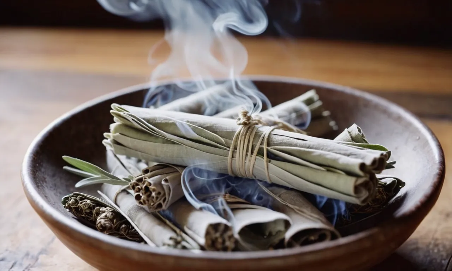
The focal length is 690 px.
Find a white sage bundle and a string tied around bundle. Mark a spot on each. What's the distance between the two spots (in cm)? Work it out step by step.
White sage bundle: pixel (248, 152), depth ≈ 31.1 cm
String tied around bundle: pixel (247, 146), depth ≈ 31.3 cm
Gap across the image ≈ 0.3 cm
Depth gap = 31.3 − 31.1 = 0.2 cm
Total distance = √(gap across the image² + depth gap²) = √(0.3² + 0.2²) = 0.4 cm
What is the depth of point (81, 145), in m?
0.38
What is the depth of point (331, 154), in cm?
29.6
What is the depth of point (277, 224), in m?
0.29
